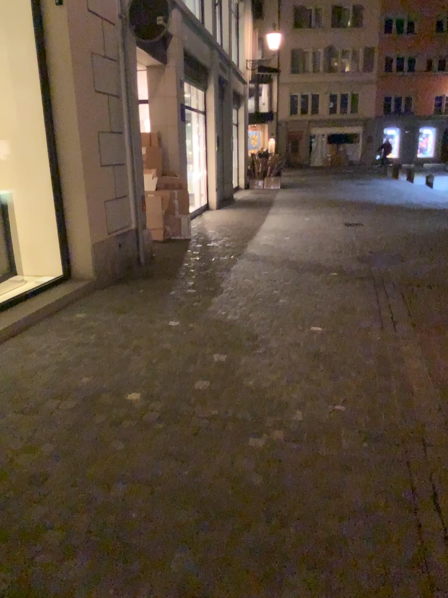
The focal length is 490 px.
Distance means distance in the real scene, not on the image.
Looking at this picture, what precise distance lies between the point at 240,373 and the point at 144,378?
2.01 ft

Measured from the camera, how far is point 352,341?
147 inches

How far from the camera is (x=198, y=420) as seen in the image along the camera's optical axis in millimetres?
2637

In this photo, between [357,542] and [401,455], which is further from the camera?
[401,455]

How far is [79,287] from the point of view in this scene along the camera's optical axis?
16.2 feet

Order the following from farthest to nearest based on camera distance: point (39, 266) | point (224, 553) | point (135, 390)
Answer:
point (39, 266) → point (135, 390) → point (224, 553)

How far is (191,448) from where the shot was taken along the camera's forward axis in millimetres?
2385

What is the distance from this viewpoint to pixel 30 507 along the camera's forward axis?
1.98 m

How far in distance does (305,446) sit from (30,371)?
6.03ft

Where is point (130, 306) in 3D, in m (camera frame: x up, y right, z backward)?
(-0.12, -0.85, -4.50)

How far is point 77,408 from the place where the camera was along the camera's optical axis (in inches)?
107

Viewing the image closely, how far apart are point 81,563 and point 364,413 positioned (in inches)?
64.3

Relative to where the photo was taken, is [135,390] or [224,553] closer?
[224,553]

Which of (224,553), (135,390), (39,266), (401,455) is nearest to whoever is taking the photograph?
(224,553)

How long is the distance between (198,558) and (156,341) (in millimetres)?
2106

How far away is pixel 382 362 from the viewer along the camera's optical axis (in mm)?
3363

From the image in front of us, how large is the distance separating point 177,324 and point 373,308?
5.95ft

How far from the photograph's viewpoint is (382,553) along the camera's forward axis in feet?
5.78

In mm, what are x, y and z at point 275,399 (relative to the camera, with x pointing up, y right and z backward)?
(-620, 303, -2854)

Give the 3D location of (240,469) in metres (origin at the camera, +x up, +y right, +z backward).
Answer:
(-0.80, 0.08, -2.22)

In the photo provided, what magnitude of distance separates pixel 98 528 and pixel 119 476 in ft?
1.04

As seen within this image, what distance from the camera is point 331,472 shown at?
2209 mm

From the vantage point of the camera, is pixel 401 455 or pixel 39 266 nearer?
pixel 401 455
